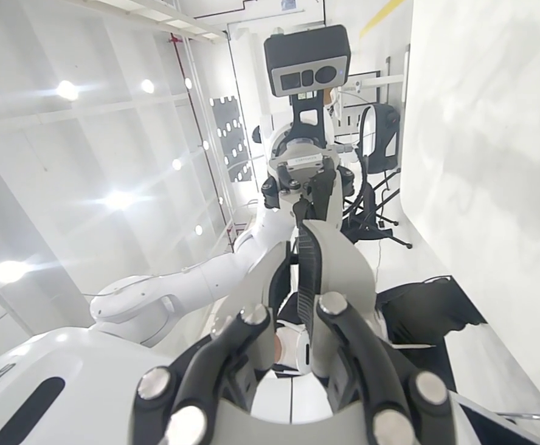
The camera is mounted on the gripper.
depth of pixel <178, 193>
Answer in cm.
Pixel <178, 193> sits about 637.9 cm away.
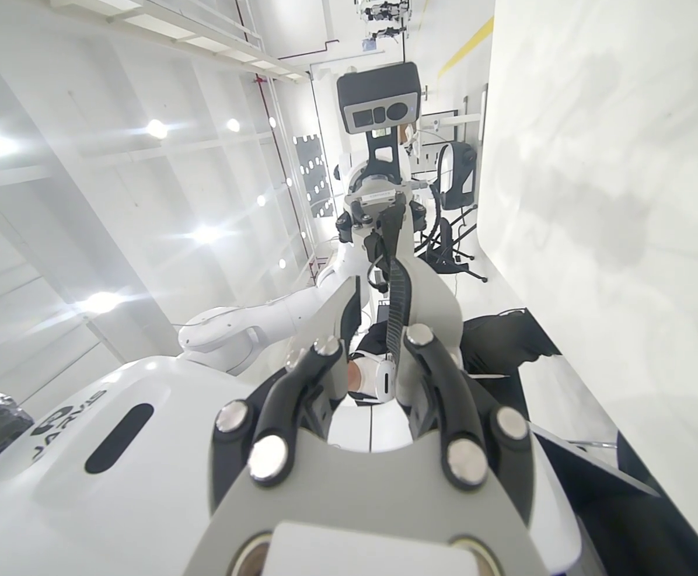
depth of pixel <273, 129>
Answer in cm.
Pixel <273, 129> sits about 665.3 cm away.
